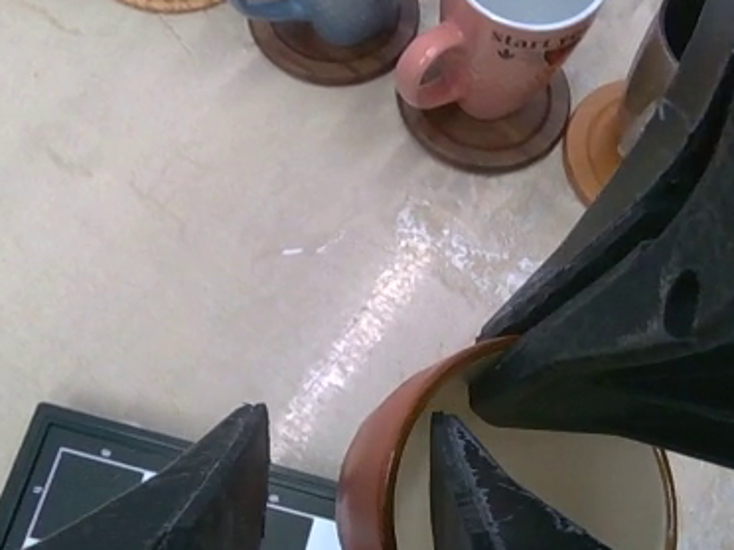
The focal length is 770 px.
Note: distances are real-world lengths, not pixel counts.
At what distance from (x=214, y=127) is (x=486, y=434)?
270mm

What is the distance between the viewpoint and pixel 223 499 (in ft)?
0.336

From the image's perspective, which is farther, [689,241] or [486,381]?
[486,381]

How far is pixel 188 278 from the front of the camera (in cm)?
36.0

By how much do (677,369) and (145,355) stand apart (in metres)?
0.272

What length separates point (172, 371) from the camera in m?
0.345

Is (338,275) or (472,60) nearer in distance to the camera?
(472,60)

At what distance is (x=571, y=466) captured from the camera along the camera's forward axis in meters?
0.158

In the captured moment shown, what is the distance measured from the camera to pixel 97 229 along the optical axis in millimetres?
366

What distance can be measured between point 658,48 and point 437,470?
0.251 meters

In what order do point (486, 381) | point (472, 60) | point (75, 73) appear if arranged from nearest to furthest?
point (486, 381) → point (472, 60) → point (75, 73)

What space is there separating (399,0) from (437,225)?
0.371 feet

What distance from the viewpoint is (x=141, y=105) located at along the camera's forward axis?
39.0 centimetres

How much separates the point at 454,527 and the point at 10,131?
357 millimetres

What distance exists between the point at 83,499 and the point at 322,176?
0.182 m

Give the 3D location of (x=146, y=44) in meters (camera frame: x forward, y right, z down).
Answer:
(0.402, -0.113, -0.119)

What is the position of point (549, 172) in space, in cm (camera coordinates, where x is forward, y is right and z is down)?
(38.9, 9.3, -5.2)

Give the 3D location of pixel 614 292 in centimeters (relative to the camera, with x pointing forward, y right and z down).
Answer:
(10.9, 3.6, 0.3)

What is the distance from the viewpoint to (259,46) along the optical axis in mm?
402

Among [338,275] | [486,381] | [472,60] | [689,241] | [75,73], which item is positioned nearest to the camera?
[689,241]

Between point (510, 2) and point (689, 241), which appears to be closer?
point (689, 241)

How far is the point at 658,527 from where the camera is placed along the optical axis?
0.148 m

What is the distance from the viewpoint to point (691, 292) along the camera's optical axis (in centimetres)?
9.0
